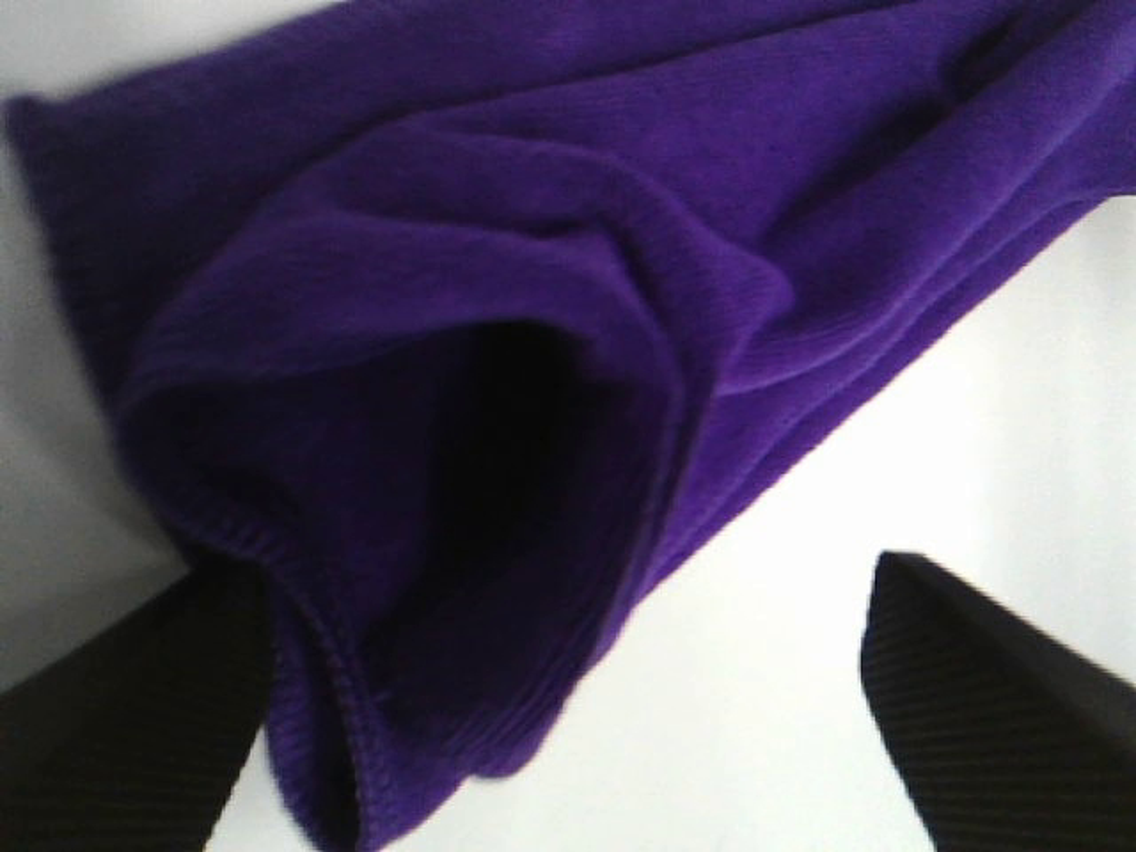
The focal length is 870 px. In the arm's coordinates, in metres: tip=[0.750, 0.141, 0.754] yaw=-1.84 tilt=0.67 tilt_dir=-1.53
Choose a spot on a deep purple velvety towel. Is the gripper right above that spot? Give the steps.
Deep purple velvety towel: pixel (535, 213)
Going straight down, the gripper lands at: (514, 589)
Gap right in the picture ≈ 0.009 m
Gap up in the picture ≈ 0.055 m
Picture right, in the arm's axes = (cos(yaw), sin(yaw)) = (cos(-1.84), sin(-1.84)) = (-0.266, -0.964)
Picture up, in the arm's axes = (-sin(yaw), cos(yaw)) = (0.964, -0.266)
Move = gap right × picture right + gap up × picture up = 0.009 × (-0.266, -0.964) + 0.055 × (0.964, -0.266) = (0.051, -0.023) m
Goal = tip + move = (0.750, 0.141) + (0.051, -0.023) = (0.801, 0.118) m
Length of the move = √(0.051² + (-0.023)²) = 0.056 m
Lined up (within 0.02 m)? 0.056 ≥ 0.02, so no
